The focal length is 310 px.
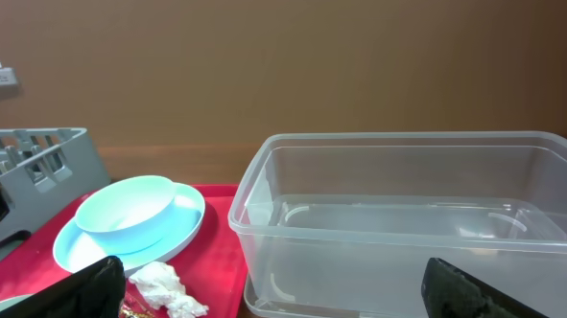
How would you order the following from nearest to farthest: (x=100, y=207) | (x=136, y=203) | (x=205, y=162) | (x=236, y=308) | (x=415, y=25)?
(x=236, y=308) < (x=100, y=207) < (x=136, y=203) < (x=415, y=25) < (x=205, y=162)

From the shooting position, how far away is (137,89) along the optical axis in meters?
0.623

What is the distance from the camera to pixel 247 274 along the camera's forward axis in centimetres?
30.9

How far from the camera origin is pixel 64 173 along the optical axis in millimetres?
444

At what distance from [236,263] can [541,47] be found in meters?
0.570

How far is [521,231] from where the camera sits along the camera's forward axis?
345 millimetres

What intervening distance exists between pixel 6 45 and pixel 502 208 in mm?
907

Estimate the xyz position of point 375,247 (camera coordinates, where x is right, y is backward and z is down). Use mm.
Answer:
(65, -223, 63)

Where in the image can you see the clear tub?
[402,216]

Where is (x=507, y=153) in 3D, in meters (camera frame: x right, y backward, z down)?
(0.247, -0.349, -0.006)

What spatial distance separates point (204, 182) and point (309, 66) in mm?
275

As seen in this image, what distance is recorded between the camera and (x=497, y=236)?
0.345 m

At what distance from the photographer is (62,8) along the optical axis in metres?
0.561

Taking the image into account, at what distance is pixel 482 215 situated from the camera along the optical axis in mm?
373

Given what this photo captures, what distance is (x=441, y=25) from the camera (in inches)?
19.89

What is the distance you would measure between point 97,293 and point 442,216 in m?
0.386

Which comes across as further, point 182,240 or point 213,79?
point 213,79

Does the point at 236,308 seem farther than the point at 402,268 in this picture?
Yes
